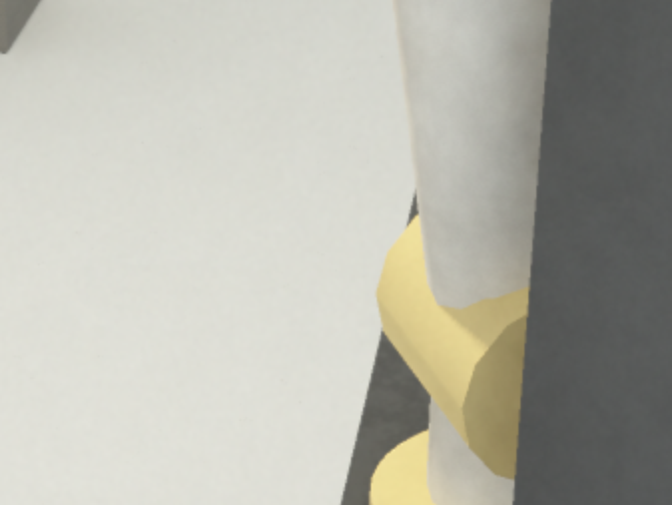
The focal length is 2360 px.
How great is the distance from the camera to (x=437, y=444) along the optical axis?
1.186 meters

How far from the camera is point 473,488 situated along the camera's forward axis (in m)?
1.176

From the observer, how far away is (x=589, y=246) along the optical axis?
2.941ft

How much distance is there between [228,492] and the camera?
2.579 meters

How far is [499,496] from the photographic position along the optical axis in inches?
46.17

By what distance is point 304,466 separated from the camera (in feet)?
8.621

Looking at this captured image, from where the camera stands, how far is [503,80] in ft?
3.462
